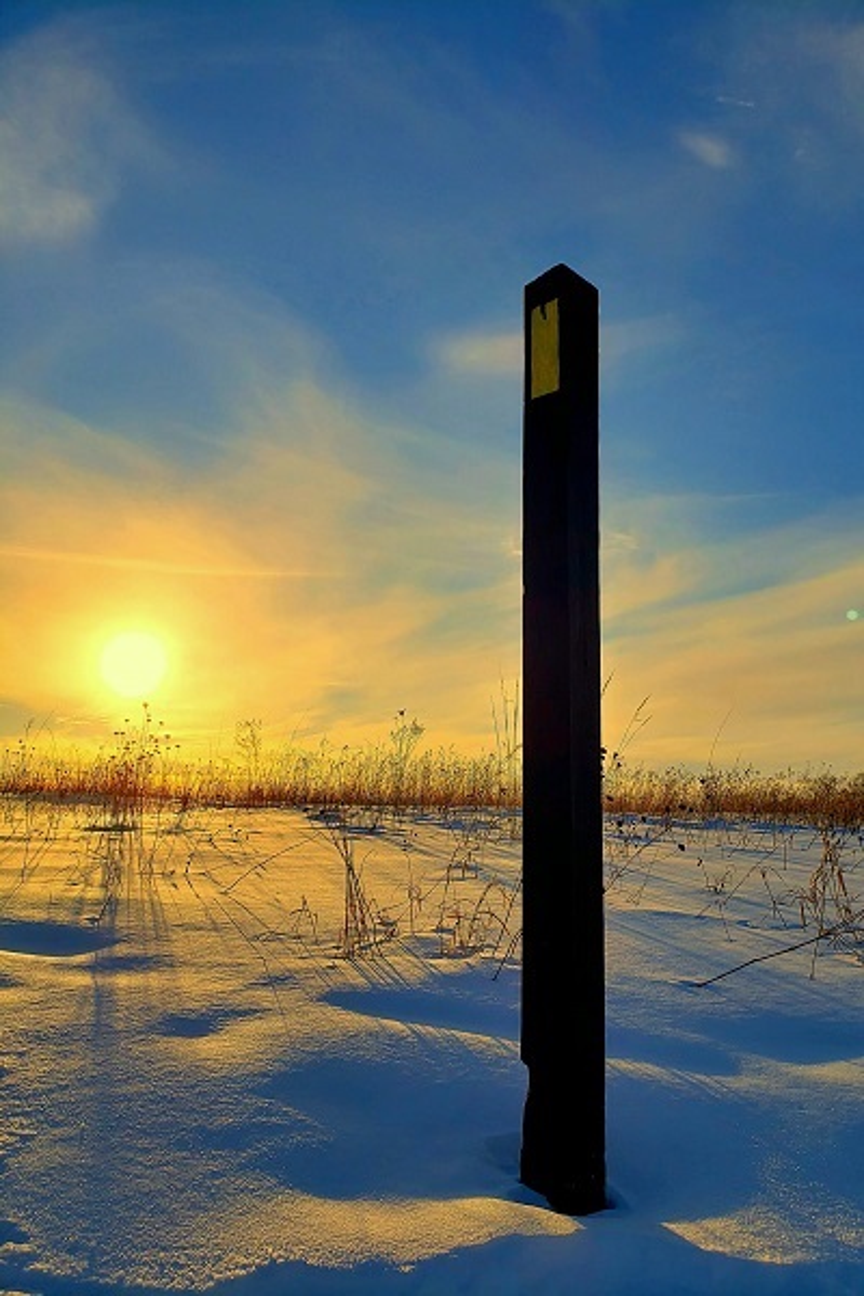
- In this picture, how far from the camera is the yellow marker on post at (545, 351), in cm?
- Its depth is about 161.9 cm.
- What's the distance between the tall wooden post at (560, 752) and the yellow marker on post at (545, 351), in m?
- It comes to 0.569 m.
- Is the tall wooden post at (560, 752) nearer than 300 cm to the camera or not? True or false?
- True
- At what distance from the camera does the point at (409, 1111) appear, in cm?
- It's about 163.0 cm away.
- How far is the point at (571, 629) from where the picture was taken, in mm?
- 1515 mm or so.
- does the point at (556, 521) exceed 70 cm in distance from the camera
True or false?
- True
